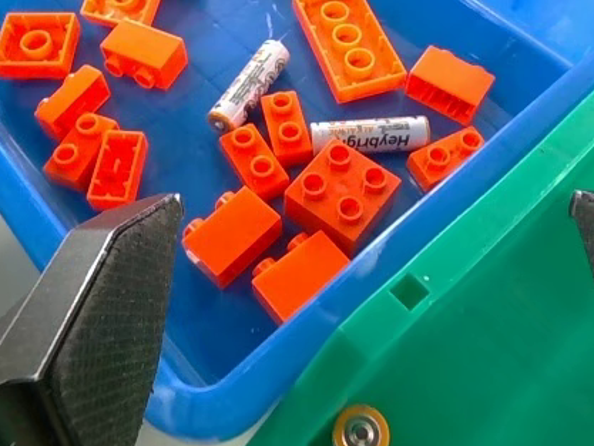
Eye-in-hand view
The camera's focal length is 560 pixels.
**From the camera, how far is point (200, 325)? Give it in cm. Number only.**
18.7

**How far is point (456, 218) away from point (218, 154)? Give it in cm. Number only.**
10.4

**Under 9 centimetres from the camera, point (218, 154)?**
Nope.

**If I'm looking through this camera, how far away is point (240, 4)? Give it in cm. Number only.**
25.0

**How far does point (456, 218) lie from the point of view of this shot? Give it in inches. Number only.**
5.7

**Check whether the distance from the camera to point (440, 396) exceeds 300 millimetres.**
Nope.

